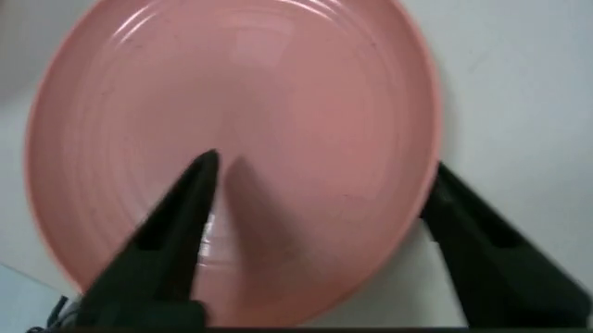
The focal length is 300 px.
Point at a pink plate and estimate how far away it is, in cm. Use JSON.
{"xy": [250, 120], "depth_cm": 14.1}
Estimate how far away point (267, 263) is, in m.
0.126
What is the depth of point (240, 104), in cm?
14.3
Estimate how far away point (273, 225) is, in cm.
13.0
